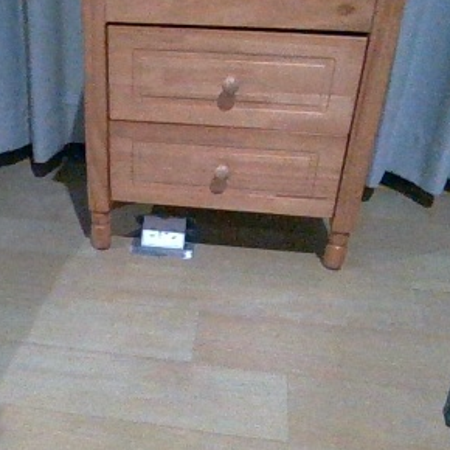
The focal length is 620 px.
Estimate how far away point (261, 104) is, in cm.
93.9
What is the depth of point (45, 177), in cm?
141.8
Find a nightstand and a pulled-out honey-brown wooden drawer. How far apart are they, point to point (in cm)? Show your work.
Nightstand: pixel (238, 59), depth: about 91.2 cm
Pulled-out honey-brown wooden drawer: pixel (171, 75), depth: about 93.9 cm
Offset across the image: about 9.8 cm
Depth offset = 93.9 - 91.2 = 2.7 cm
Distance = sqrt(offset across the image^2 + depth offset^2) = sqrt(9.8^2 + 2.7^2) = 10.2 cm
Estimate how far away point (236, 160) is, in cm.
99.0
